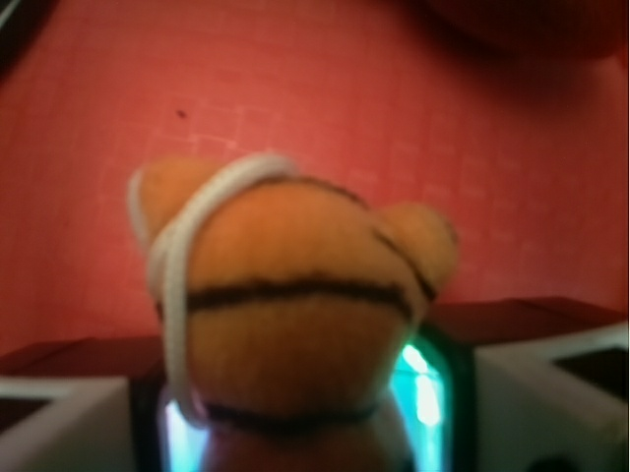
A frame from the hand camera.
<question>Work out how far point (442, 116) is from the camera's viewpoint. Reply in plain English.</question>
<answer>The range from the camera to point (442, 116) is 2.8 inches.</answer>
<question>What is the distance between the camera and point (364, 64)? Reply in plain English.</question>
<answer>Relative to the camera, point (364, 64) sits at a depth of 2.8 inches.</answer>
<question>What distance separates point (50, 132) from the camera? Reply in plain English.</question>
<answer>Point (50, 132) appears at a camera distance of 2.7 inches.</answer>
